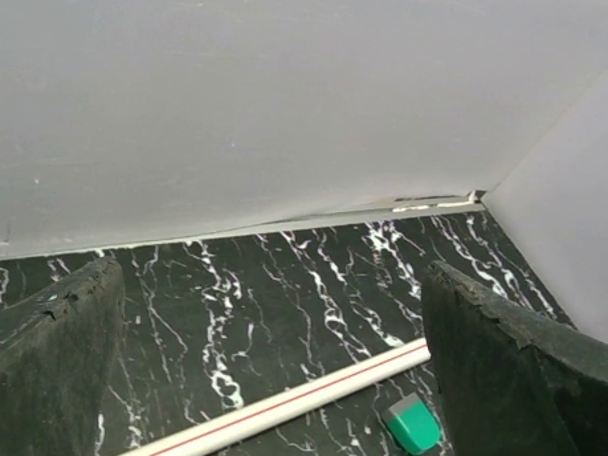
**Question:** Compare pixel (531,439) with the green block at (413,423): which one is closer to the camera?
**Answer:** pixel (531,439)

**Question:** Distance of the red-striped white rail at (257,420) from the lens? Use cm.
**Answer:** about 51.9 cm

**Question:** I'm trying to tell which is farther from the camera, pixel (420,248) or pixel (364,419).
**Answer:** pixel (420,248)

